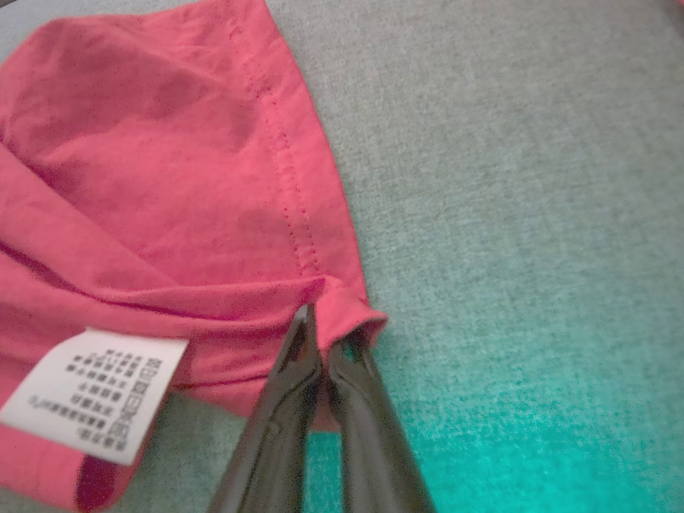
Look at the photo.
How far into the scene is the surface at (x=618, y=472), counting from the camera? ~8.0 centimeters
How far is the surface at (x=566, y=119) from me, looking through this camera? ~12.0 centimeters
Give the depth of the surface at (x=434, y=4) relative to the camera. ~15.5 centimeters
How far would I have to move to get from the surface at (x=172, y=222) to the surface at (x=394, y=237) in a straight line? ~7.1 centimeters
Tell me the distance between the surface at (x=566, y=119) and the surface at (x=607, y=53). ~3.4 centimeters
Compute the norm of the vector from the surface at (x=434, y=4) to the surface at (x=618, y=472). ~16.6 centimeters
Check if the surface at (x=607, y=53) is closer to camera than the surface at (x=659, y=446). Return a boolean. false
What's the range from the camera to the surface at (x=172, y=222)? ~11.9 centimeters
